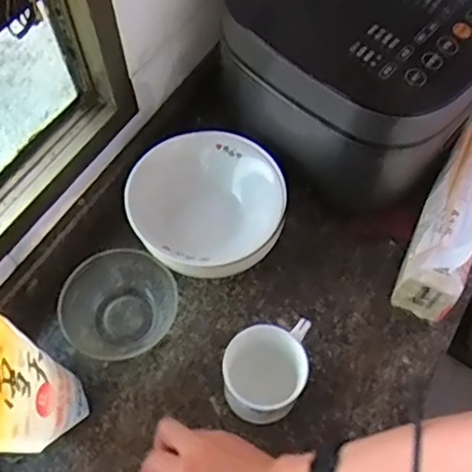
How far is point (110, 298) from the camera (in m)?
0.624
